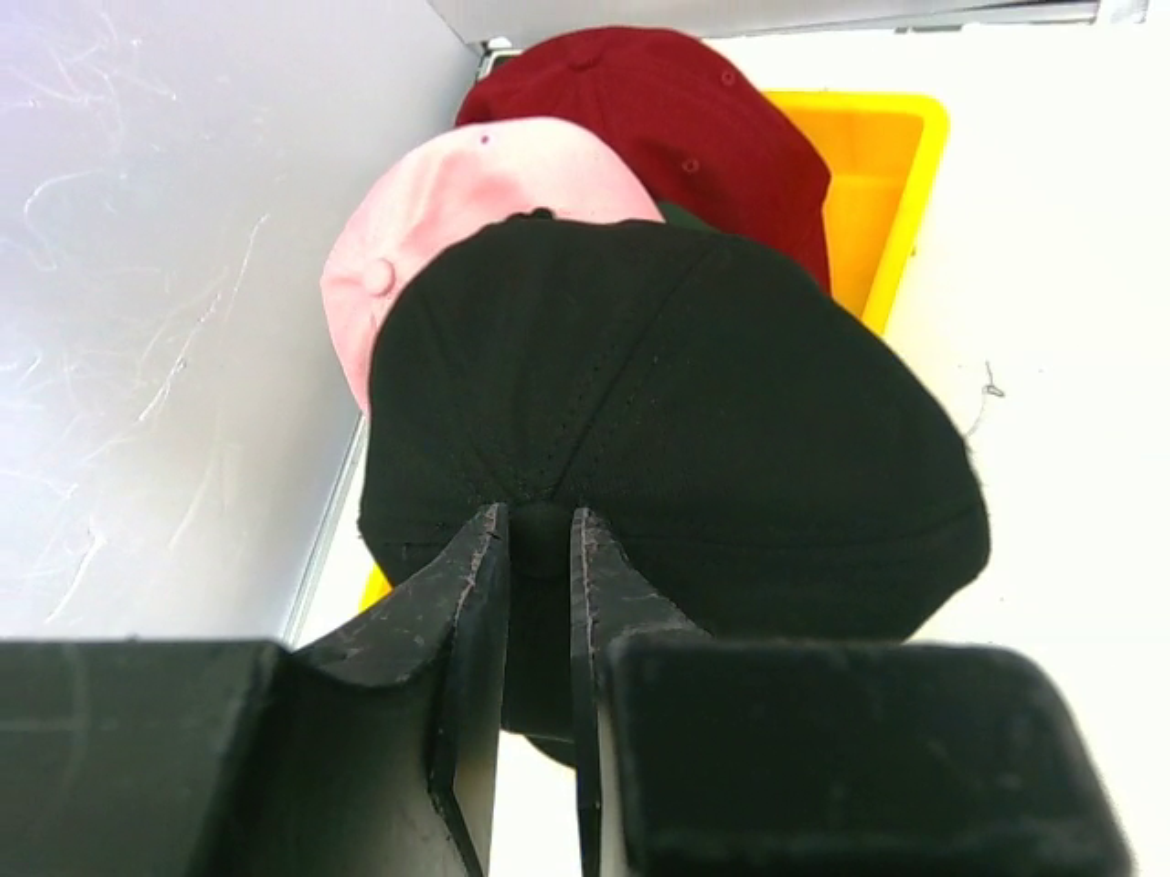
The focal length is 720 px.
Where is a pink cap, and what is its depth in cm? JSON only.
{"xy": [478, 174], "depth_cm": 28.4}
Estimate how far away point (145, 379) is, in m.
0.448
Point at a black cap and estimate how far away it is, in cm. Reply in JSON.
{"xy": [655, 375], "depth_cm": 16.9}
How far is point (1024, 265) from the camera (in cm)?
37.9
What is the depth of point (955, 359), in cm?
38.5
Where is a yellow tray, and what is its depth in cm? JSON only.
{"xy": [880, 141], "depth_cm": 38.6}
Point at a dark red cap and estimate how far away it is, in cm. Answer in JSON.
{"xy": [704, 141], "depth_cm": 34.5}
